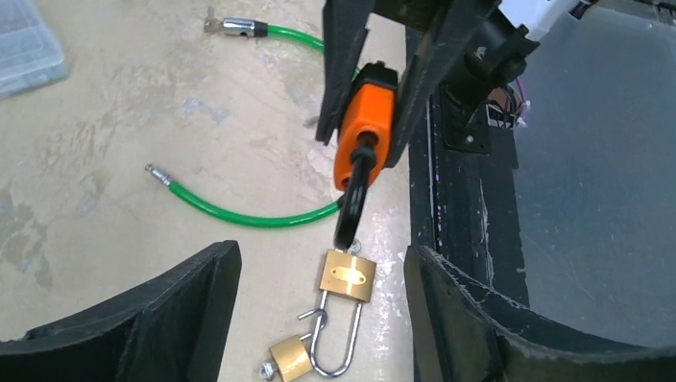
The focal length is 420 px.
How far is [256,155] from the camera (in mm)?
497

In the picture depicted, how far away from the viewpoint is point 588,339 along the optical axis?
0.233 ft

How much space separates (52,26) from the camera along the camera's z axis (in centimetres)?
50.5

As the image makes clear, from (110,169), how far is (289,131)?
0.21 meters

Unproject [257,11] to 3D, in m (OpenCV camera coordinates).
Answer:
(-0.115, -0.257, 0.591)

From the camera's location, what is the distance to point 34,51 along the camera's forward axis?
1.462ft

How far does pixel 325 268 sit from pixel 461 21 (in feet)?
1.07

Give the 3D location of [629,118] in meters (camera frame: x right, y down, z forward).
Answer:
(0.484, -0.120, 0.674)

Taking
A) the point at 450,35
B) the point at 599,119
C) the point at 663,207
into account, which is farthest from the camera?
the point at 599,119

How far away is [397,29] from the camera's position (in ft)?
2.11

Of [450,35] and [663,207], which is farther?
[663,207]

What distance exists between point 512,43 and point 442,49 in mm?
362

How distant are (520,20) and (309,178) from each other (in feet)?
0.98

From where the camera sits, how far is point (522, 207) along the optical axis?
21.53 inches

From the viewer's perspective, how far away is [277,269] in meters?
0.45

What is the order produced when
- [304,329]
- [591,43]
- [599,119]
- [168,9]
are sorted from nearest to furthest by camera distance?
[304,329] → [168,9] → [599,119] → [591,43]

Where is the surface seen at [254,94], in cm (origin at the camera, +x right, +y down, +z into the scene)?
(-10.7, -12.4, 53.1)

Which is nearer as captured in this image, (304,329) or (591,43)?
(304,329)

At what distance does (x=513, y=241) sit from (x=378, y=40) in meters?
0.35

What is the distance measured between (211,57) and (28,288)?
0.33 metres

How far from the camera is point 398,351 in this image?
0.44m

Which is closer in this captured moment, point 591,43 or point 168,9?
point 168,9

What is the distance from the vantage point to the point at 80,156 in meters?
0.45
